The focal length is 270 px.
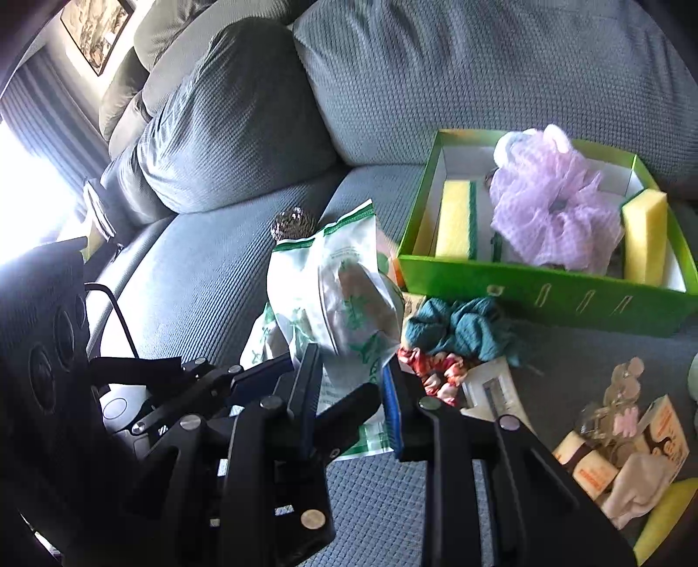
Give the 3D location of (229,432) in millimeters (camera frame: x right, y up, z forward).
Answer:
(-37, -45, 67)

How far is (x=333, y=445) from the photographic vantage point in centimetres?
8.0

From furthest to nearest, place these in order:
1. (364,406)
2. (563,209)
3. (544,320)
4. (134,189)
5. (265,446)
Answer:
(134,189)
(544,320)
(563,209)
(364,406)
(265,446)

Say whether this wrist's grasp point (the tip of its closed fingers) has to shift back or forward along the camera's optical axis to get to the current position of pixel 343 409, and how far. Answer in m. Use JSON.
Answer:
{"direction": "back", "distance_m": 0.041}

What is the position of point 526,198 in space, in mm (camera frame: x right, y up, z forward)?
(121, 61, 150)

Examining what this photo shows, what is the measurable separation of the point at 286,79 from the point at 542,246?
1.320 feet

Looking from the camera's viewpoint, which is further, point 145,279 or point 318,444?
point 145,279

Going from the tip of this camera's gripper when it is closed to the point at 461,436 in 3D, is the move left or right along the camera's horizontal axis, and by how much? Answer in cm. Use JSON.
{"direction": "right", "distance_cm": 2.9}

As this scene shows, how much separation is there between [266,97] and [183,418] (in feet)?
1.400

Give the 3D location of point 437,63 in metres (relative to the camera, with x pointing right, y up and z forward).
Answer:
(0.093, 0.241, 0.205)

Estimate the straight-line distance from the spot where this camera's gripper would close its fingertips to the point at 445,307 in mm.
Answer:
89

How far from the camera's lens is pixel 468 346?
166 mm

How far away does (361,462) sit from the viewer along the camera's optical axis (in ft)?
0.566

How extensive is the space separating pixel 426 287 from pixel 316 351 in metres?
0.120

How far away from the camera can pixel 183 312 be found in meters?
0.360

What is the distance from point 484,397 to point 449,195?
0.529 feet

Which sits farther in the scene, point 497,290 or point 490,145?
point 490,145

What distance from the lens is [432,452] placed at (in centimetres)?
6.1

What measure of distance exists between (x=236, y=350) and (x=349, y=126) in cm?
33.4

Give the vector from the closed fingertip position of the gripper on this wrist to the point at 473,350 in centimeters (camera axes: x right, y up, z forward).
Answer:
(8.0, -0.6, 3.4)

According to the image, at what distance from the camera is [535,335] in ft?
0.579

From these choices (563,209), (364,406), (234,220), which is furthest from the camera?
(234,220)

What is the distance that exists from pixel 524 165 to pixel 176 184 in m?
0.674

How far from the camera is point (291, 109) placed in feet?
1.130

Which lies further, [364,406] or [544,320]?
[544,320]

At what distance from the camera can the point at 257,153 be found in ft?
1.265

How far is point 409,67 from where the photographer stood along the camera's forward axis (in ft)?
0.723
